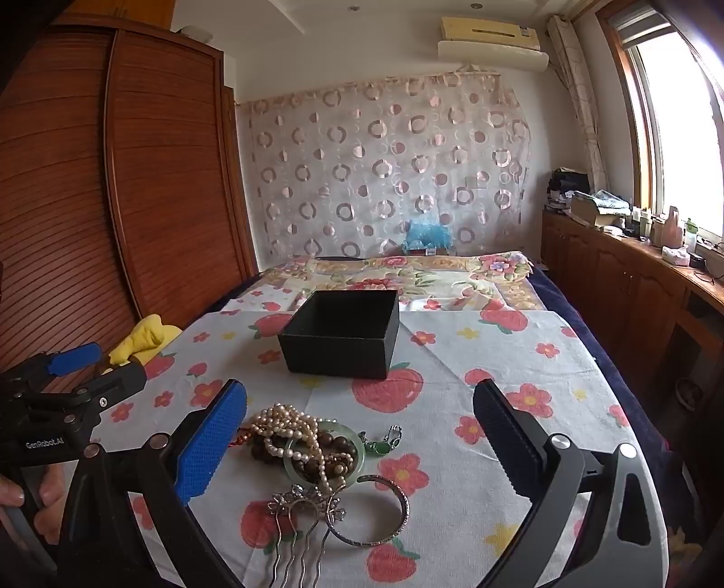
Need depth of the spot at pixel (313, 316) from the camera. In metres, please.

0.409 metres.

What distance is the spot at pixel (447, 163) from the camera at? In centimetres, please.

183.9 centimetres.

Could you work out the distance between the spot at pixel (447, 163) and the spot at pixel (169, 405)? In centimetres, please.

215.8 centimetres.

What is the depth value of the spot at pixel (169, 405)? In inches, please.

11.4 inches.

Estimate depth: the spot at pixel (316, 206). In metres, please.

2.152 metres.

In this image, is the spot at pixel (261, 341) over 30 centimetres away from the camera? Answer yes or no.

Yes.

